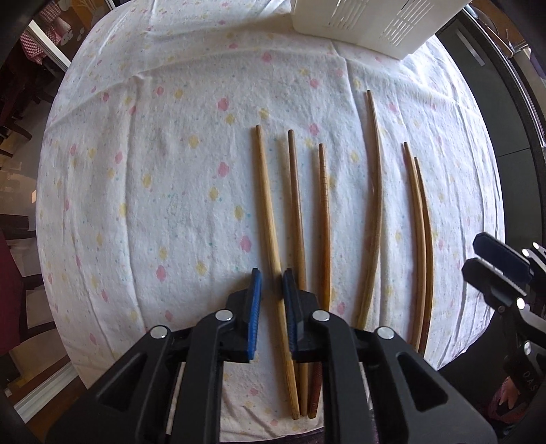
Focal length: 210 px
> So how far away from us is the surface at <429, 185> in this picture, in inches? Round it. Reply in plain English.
6 inches.
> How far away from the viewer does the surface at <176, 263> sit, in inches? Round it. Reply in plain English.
It's 5 inches away.
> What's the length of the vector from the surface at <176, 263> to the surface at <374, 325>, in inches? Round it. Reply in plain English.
Best guess: 6 inches.
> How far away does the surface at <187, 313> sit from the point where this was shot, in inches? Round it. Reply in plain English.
It's 5 inches away.
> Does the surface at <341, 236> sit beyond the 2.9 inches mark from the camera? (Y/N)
Y
